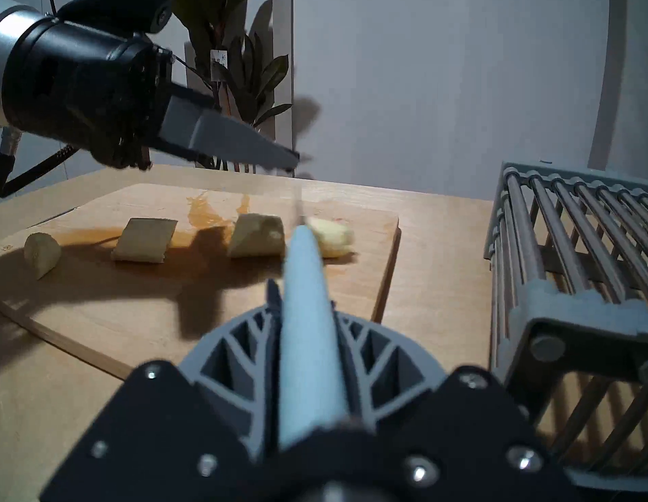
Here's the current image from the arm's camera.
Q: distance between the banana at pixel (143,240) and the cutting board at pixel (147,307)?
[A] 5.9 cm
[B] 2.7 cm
[A]
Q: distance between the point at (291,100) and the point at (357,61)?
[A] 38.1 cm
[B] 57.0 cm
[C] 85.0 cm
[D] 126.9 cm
[A]
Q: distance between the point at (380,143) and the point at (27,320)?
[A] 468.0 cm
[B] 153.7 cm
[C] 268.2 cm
[B]
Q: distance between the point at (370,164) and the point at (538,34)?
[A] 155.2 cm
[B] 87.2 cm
[B]
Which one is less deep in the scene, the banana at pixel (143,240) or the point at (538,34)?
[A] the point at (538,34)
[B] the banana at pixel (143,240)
[B]
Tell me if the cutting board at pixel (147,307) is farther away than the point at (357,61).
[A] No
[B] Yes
[A]
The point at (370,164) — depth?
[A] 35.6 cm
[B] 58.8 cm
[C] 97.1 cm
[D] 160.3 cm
[D]
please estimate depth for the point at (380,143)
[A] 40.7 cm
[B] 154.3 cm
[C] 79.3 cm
[B]
